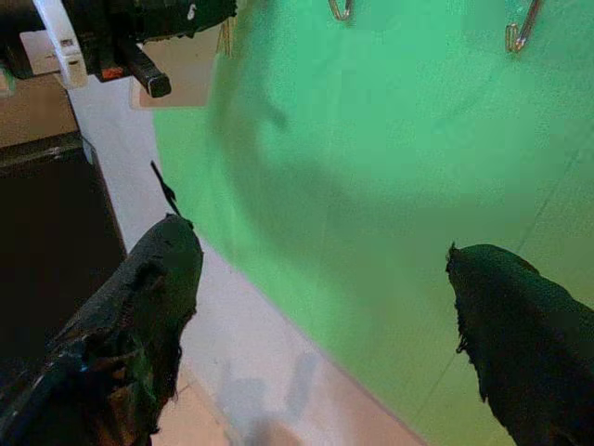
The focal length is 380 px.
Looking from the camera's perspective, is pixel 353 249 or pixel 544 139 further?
pixel 353 249

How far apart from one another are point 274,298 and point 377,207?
7.38 inches

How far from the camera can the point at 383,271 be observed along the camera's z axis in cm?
25.3

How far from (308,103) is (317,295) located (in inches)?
6.37

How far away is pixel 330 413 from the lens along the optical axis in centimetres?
39.0

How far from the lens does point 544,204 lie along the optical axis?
6.58 inches

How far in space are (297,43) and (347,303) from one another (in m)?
0.190

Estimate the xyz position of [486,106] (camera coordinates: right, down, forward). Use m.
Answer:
(0.086, -0.051, 0.167)

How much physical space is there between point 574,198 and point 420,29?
10.1 centimetres

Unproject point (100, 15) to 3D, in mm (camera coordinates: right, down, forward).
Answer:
(-93, -98, 179)

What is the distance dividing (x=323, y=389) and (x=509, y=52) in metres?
0.338

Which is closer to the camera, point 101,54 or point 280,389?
point 101,54

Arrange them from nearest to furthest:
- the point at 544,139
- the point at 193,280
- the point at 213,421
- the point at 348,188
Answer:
the point at 193,280 < the point at 544,139 < the point at 348,188 < the point at 213,421

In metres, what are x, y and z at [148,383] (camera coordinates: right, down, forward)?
(-0.026, 0.029, 0.067)

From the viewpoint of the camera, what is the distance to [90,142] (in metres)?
0.704

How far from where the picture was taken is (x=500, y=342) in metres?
0.075

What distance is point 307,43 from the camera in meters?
0.222

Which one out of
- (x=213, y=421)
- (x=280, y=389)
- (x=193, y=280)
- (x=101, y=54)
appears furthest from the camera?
(x=213, y=421)

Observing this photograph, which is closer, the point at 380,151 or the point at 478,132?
the point at 478,132

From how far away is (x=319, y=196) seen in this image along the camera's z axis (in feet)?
0.886

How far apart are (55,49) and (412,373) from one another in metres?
0.286

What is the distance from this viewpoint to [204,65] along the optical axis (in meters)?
0.268

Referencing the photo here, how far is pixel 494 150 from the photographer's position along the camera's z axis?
6.80 inches
